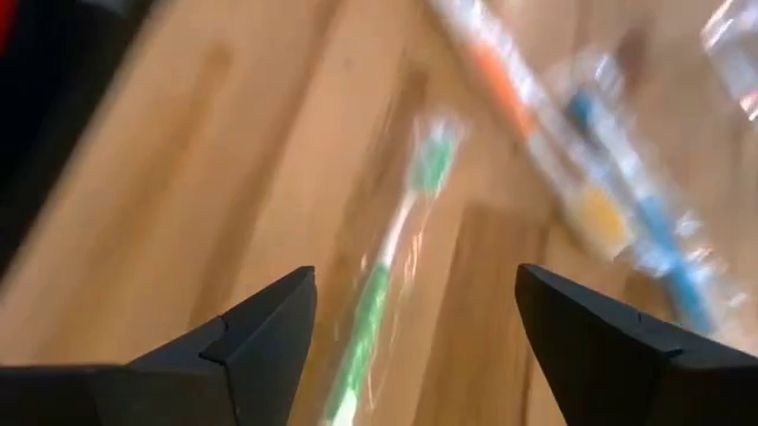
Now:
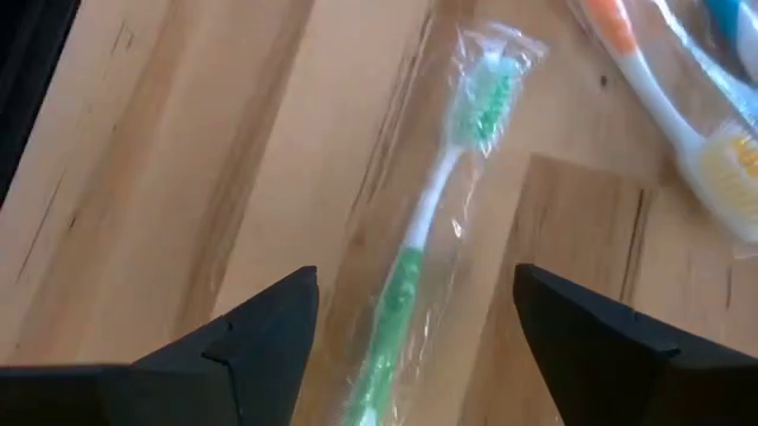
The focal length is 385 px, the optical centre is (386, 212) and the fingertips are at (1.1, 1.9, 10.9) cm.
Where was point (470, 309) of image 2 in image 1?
[426, 313]
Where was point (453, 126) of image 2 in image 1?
[411, 178]
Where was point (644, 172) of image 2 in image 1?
[541, 214]
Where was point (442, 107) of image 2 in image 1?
[403, 165]
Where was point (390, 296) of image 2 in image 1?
[366, 302]
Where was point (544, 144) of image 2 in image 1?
[475, 191]
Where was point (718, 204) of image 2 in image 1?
[587, 234]
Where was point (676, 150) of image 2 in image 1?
[562, 198]
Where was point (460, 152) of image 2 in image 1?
[416, 196]
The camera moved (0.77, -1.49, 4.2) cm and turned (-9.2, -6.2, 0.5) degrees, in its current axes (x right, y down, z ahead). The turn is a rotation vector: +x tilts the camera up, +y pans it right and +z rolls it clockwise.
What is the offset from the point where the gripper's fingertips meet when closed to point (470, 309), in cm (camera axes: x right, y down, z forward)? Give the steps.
Same point in image 1: (426, 313)
Lens distortion: small
With the camera's turn undone = (426, 313) rotated by (9.2, 6.2, -0.5) degrees = (468, 250)
Shift in y = 250 - 309 = -59 px
Pixels from centre = 250 - 212 = 38 px
Depth = (focal length · move down - pixels from centre · move ahead) / shift = (385 · (-1.49) - 38 · 4.2) / (-59) = (-573.65 - 159.6) / (-59) = -733.25 / (-59) = 12.4 cm
Right of the camera = (x - centre x) · depth / focal length = (470 - 386) · 12.4 / 385 = 2.7 cm
Down from the camera = (y - centre y) · depth / focal length = (309 - 212) · 12.4 / 385 = 3.1 cm
Offset = (right, down, depth) - fingertips = (2.7, 3.1, 12.4) - (1.1, 1.9, 10.9) = (1.6, 1.2, 1.5) cm
Between the fingers? maybe
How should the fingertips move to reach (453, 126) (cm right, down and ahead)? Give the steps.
Same point in image 1: (411, 178)
Lens distortion: small
With the camera's turn undone = (411, 178) rotated by (9.2, 6.2, -0.5) degrees = (454, 113)
Shift in y = 113 - 126 = -13 px
Pixels from centre = 113 - 212 = -99 px
Depth = (focal length · move down - pixels from centre · move ahead) / shift = (385 · (-1.49) - (-99) · 4.2) / (-13) = (-573.65 - (-415.8)) / (-13) = -157.85 / (-13) = 12.1 cm
Right of the camera = (x - centre x) · depth / focal length = (453 - 386) · 12.1 / 385 = 2.1 cm
Down from the camera = (y - centre y) · depth / focal length = (126 - 212) · 12.1 / 385 = -2.7 cm
Offset = (right, down, depth) - fingertips = (2.1, -2.7, 12.1) - (1.1, 1.9, 10.9) = (1.0, -4.6, 1.2) cm
Between the fingers? no
